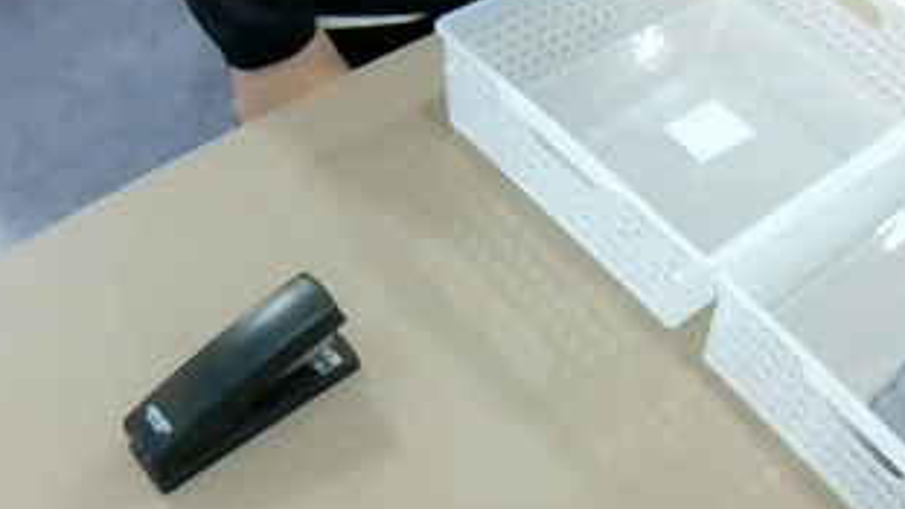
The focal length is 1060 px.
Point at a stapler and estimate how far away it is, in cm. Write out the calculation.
Location: (240, 382)
Edges: (131, 453), (341, 313)
Span in pixels = √((341 - 131)² + (453 - 313)²) = 252 px
Real span ≈ 11.6 cm
Distance from the camera = focal length · real span / span in pixels = 1060 · 11.6 / 252 = 48.8 cm
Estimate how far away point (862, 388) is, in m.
0.541
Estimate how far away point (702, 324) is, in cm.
55.9
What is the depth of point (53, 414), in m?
0.513
